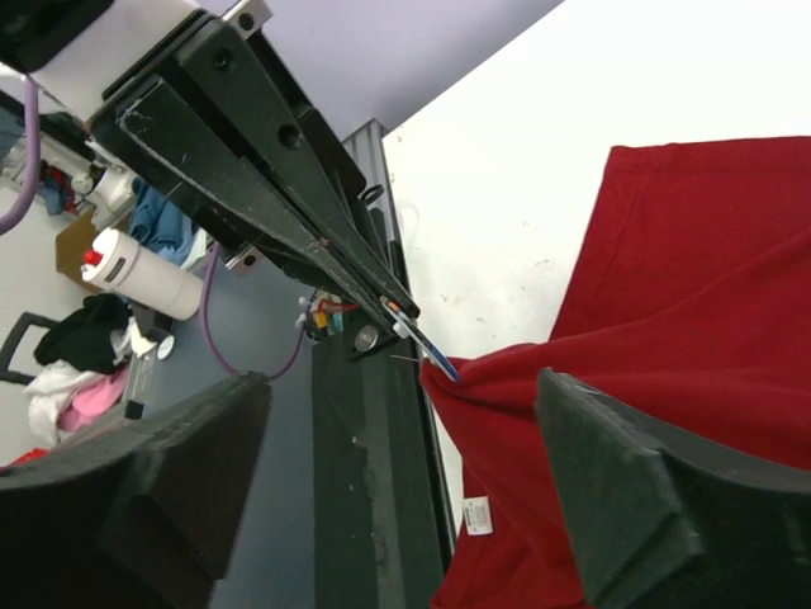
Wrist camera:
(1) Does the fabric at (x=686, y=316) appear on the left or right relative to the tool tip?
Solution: right
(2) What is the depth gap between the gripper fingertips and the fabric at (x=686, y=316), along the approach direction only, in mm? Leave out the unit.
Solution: 133
